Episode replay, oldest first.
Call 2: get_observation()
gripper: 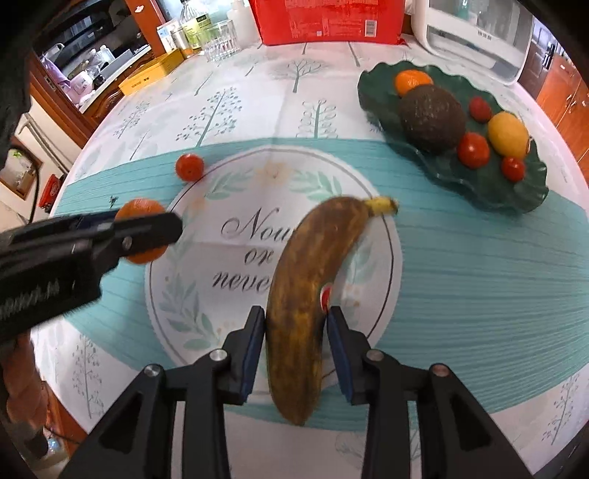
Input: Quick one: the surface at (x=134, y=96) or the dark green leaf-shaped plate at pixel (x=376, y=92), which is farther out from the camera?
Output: The surface at (x=134, y=96)
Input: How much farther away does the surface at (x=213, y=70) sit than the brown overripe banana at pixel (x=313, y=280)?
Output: About 18.8 centimeters
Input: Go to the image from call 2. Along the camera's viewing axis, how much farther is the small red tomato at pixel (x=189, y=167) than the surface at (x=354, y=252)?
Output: About 2.6 centimeters
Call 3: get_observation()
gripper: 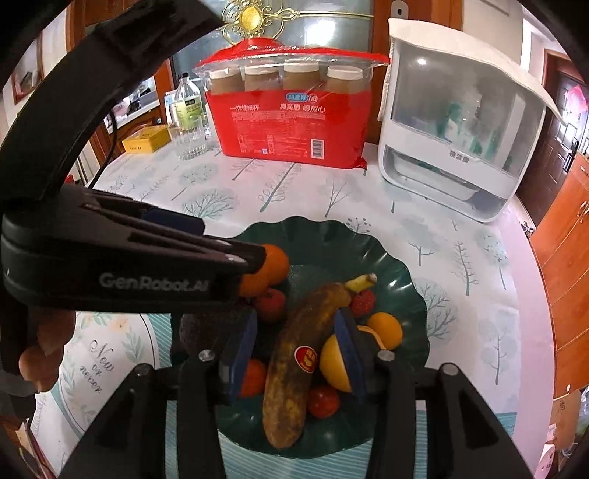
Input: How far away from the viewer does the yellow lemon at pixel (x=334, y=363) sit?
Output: About 14.6 centimeters
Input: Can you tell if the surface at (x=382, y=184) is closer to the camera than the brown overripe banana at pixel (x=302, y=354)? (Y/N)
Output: N
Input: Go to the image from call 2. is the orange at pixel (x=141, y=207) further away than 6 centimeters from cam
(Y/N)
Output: Y
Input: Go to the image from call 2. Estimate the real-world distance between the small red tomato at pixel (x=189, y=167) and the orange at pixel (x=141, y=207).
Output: About 8.5 centimeters
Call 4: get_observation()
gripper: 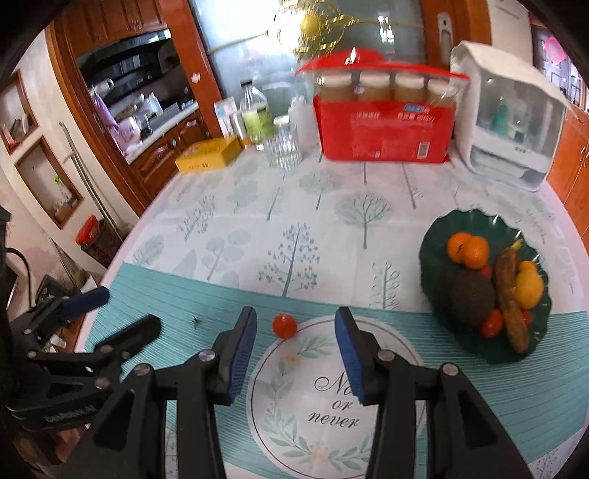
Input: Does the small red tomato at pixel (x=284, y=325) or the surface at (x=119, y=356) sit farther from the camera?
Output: The small red tomato at pixel (x=284, y=325)
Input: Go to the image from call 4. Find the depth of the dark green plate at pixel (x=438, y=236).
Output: About 27.0 centimeters
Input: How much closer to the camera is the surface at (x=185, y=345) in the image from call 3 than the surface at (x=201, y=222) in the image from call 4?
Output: 26.6 centimeters
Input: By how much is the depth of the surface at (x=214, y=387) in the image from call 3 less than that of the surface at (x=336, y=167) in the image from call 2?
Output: 10.5 centimeters
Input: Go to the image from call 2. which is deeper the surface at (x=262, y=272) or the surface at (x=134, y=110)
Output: The surface at (x=134, y=110)
